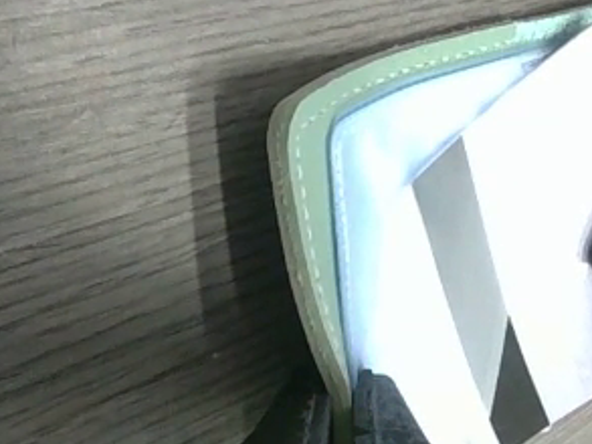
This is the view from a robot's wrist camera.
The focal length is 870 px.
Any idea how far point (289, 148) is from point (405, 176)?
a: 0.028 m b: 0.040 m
a

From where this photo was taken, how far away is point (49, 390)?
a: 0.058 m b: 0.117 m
b

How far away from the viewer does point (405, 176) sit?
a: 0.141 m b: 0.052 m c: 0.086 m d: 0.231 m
a

